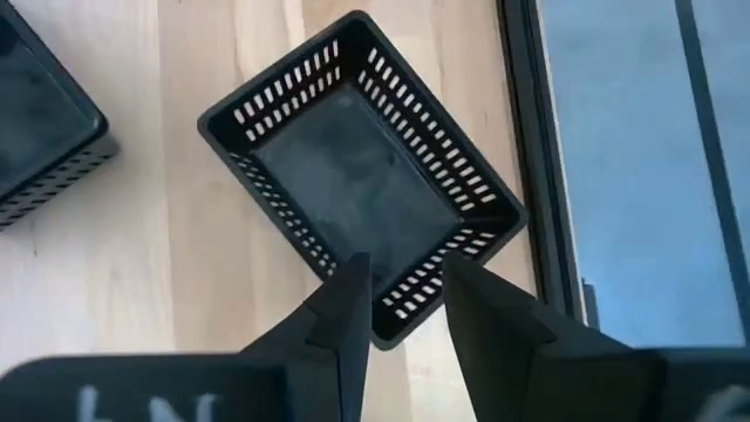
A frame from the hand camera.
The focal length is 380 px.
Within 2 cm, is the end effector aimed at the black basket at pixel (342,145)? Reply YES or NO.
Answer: NO.
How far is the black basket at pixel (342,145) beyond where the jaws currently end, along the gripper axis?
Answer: 15.9 cm.
